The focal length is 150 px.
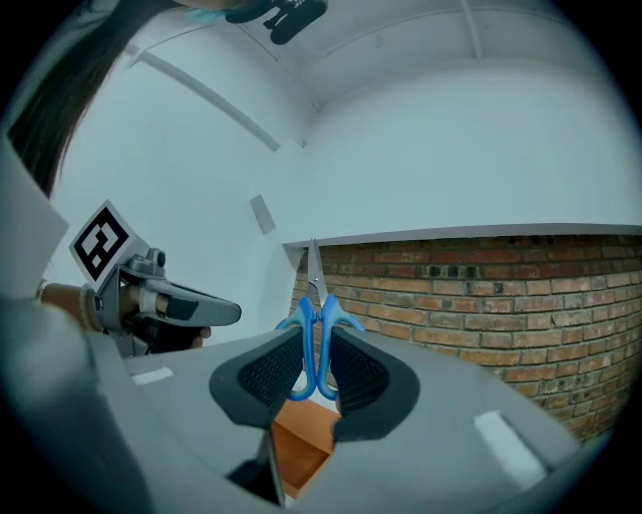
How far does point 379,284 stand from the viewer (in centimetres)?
61.0

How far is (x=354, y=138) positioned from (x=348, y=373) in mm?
1105

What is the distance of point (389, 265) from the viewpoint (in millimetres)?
612

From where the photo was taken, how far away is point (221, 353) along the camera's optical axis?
0.190ft

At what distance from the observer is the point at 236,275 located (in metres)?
0.772

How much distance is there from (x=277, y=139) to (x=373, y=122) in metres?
0.689

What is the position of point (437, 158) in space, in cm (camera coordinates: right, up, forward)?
(47.3, 38.9, 45.9)

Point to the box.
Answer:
(300, 442)

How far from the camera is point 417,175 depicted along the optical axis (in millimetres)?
497

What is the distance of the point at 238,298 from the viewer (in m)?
0.766

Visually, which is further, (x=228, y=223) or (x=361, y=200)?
(x=228, y=223)

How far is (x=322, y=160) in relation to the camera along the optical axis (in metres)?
0.921

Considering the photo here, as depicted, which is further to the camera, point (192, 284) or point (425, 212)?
point (192, 284)

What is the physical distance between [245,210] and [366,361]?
38.05 inches

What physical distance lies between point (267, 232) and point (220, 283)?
1.344ft

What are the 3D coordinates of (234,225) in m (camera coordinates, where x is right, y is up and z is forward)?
(-0.496, 0.165, 0.788)

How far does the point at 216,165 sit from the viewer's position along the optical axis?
27.70 inches

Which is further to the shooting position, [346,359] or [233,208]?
[233,208]
